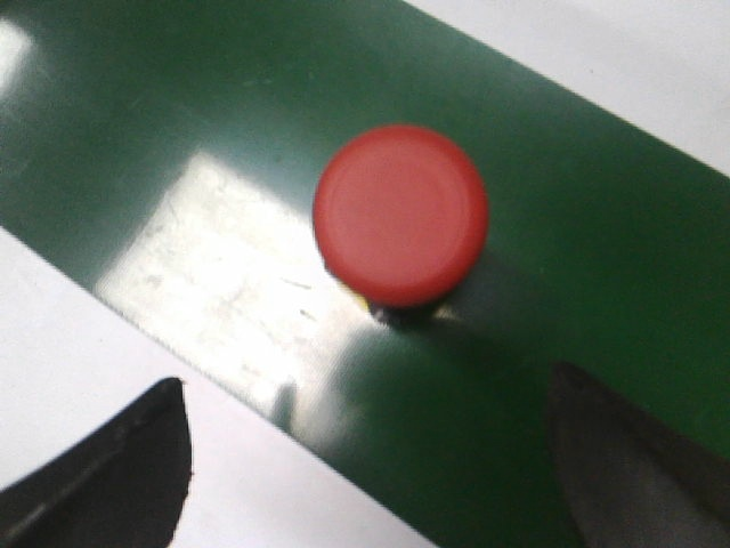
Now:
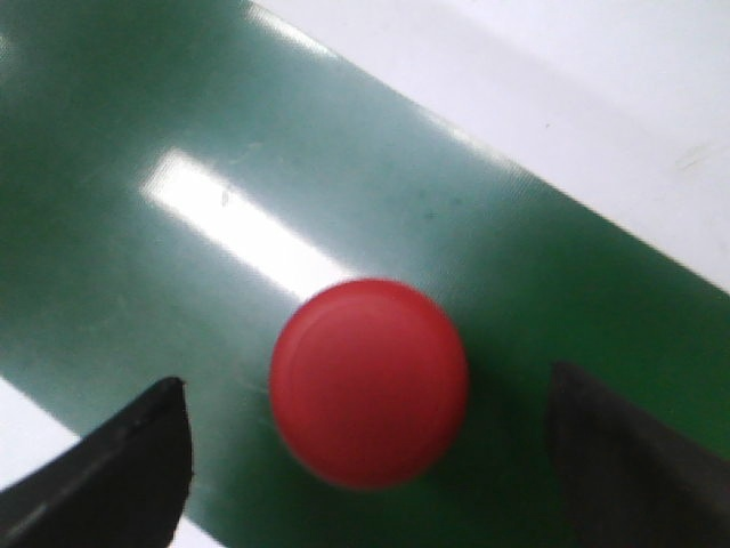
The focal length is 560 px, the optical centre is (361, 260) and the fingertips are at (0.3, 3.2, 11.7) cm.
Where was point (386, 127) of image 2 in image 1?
[413, 44]
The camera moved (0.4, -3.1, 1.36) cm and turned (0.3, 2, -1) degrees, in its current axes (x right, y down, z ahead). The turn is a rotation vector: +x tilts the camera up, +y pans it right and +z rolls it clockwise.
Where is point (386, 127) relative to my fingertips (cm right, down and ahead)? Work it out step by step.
In image 1: (413, 44)
Lens distortion: small
With the camera's turn undone = (413, 44) rotated by (-0.3, -2, 1) degrees = (397, 49)
Parallax in y = 49 - 127 = -78 px
Pixels from centre = 49 - 260 = -211 px
Depth = (focal length · move down - pixels from centre · move ahead) / parallax = (560 · (-3.1) - (-211) · 1.36) / (-78) = (-1736 - (-286.96)) / (-78) = -1449.04 / (-78) = 18.6 cm
Right of the camera = (x - centre x) · depth / focal length = (386 - 361) · 18.6 / 560 = 0.8 cm
Down from the camera = (y - centre y) · depth / focal length = (127 - 260) · 18.6 / 560 = -4.4 cm
From the fingertips = (right, down, depth) - fingertips = (0.8, -4.4, 18.6) - (0.3, 3.2, 11.7) = (0.5, -7.6, 6.9) cm
Between the fingers? no
